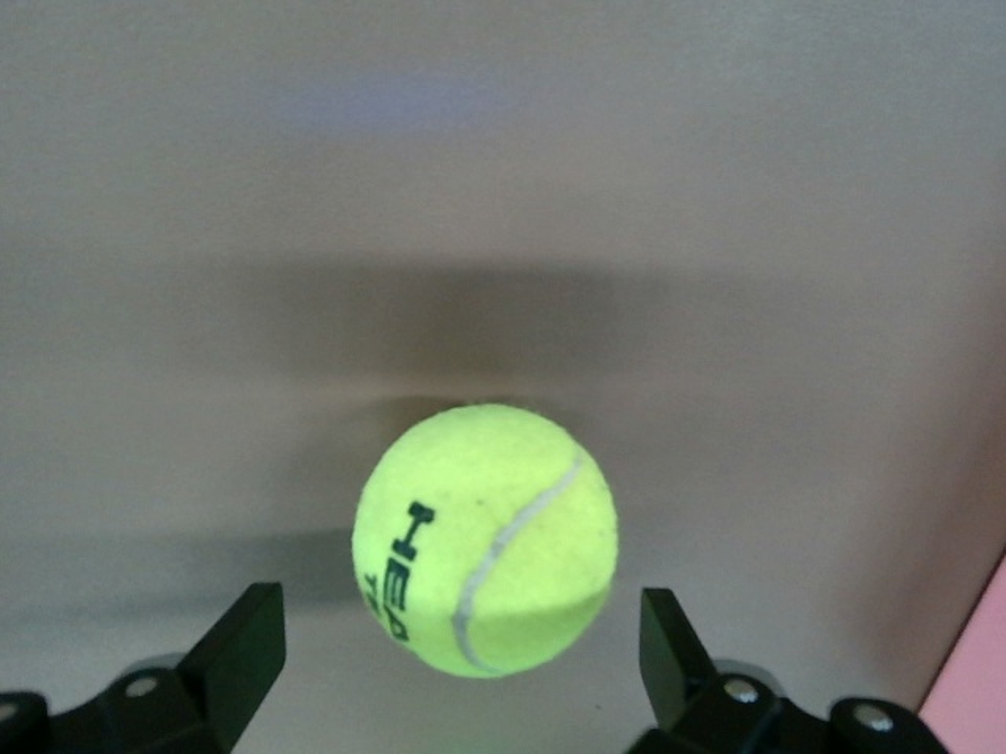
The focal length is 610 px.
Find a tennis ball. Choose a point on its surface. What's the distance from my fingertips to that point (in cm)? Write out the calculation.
Where the fingertips would meet: at (466, 600), depth ≈ 16.4 cm
Tennis ball: at (488, 527), depth ≈ 12.6 cm
Forward = object depth − fingertip depth = 12.6 − 16.4 = -3.8 cm
Right of the fingertips ≈ 0.7 cm
Down from the fingertips ≈ -2.9 cm
Distance = √(forward² + right² + down²) = √((-3.8)² + 0.7² + (-2.9)²) = 4.8 cm
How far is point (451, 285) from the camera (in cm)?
16.0
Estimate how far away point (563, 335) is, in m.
0.175
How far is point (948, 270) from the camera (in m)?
0.205
